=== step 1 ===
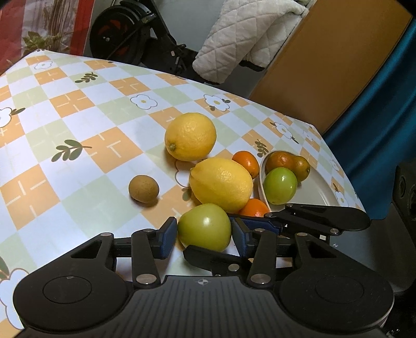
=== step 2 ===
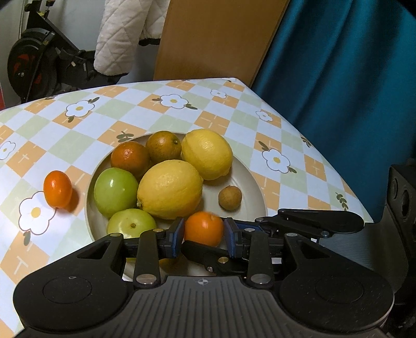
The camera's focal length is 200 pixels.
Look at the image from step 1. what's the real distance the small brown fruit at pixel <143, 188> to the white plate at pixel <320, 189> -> 30.9 centimeters
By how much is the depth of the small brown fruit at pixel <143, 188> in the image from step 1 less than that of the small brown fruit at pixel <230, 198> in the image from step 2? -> 4.2 centimeters
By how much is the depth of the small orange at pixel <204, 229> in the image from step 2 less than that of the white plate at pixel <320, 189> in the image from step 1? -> 16.3 centimeters
